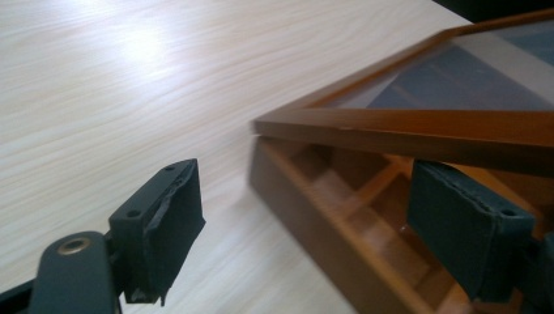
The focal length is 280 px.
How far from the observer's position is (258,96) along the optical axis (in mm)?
272

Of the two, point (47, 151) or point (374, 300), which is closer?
point (374, 300)

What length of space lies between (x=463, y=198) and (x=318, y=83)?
0.797 feet

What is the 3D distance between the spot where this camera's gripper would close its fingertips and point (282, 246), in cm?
9.3

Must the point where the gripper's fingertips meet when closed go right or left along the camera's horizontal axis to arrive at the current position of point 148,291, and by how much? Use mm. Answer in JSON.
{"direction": "left", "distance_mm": 38}

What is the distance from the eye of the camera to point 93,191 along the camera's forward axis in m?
0.189

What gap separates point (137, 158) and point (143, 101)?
6.0 cm

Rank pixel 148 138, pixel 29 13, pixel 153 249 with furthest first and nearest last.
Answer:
pixel 29 13, pixel 148 138, pixel 153 249

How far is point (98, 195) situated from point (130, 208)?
0.150m

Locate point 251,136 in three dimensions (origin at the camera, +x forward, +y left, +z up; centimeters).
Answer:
(24.1, 2.2, 1.7)

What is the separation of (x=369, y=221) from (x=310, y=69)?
17.8cm

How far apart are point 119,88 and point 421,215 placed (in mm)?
253

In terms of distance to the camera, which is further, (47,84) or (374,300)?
(47,84)

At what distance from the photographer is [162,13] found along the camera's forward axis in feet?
1.064

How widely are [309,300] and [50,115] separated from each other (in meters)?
0.233

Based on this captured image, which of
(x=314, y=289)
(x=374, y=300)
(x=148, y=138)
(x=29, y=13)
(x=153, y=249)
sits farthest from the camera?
(x=29, y=13)

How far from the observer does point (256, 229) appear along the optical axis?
194 millimetres

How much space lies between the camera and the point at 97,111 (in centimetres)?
22.7

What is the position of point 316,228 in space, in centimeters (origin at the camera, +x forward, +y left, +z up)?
(16.7, -2.3, -4.2)

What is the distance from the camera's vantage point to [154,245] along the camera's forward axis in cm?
6.4

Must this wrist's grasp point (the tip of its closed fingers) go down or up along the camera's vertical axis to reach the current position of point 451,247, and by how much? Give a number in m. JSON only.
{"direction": "down", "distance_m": 0.018}

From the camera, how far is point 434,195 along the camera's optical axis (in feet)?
0.282

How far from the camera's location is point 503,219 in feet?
0.210

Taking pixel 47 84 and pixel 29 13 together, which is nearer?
pixel 47 84

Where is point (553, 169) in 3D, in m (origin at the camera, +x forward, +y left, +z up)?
(0.067, -0.066, -0.003)

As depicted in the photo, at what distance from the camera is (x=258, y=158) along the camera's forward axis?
0.620 ft

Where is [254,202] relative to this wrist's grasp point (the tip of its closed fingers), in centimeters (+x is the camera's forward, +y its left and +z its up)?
(9.2, 2.6, -2.5)
